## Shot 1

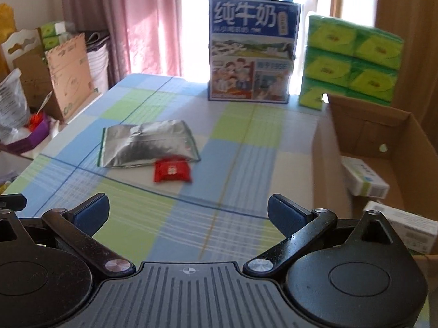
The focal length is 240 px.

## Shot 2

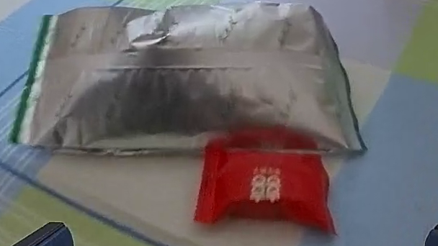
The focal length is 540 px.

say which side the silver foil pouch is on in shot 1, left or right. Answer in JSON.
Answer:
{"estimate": "left"}
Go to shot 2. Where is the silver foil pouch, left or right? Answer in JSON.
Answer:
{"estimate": "left"}
